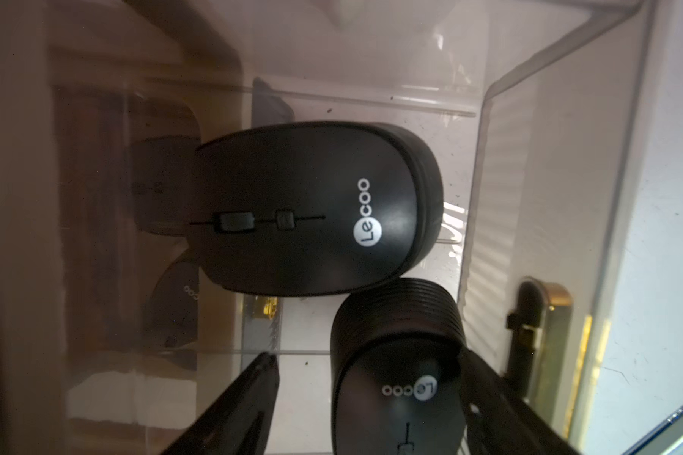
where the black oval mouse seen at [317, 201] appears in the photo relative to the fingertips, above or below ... above
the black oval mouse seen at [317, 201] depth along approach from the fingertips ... 1.8 centimetres
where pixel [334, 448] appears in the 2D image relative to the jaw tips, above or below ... below
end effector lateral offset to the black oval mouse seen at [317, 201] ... 1.6 centimetres to the left
